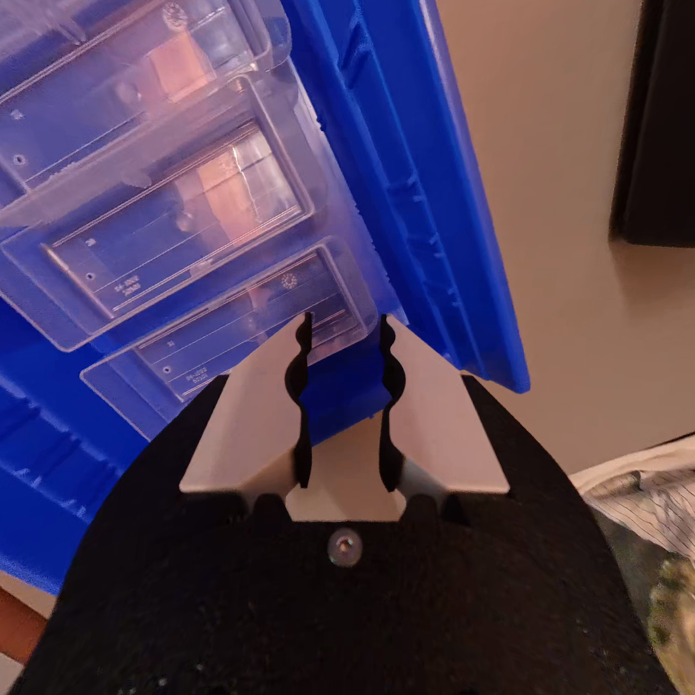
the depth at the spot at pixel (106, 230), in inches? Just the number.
6.2
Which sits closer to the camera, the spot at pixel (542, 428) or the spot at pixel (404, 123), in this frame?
spot at pixel (404, 123)
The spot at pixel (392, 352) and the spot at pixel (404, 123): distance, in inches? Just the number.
3.0
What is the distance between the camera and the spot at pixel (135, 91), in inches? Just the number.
5.5
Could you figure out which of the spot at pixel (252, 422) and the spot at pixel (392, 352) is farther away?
spot at pixel (392, 352)
